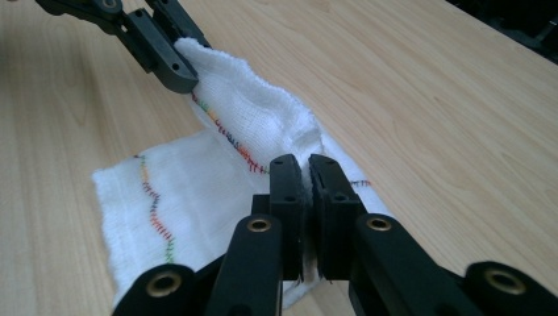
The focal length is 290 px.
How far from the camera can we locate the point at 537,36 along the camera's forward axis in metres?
1.657

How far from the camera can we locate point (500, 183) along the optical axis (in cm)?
22.1

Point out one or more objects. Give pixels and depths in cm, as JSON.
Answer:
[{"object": "white cloth", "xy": [252, 125], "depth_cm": 10.2}]

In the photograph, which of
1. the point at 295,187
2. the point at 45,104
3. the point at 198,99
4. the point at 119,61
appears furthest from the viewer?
the point at 119,61

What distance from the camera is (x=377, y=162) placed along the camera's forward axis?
0.223 metres

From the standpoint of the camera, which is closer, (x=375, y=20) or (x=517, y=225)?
(x=517, y=225)

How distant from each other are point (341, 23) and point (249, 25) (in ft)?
0.367

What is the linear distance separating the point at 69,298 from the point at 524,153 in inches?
13.53

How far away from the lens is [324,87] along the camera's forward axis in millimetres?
271

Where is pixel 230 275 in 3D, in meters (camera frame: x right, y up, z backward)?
(-0.009, -0.022, -0.052)

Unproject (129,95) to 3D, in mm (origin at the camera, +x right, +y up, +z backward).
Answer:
(-127, 53, -243)

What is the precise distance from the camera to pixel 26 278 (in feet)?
0.510

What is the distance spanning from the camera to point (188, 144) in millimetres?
212

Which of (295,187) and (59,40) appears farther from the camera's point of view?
(59,40)

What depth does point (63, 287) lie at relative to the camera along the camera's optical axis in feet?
0.506

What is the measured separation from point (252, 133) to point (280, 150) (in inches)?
0.50

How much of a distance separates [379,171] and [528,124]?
0.168 metres

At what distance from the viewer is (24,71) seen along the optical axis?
0.816 feet
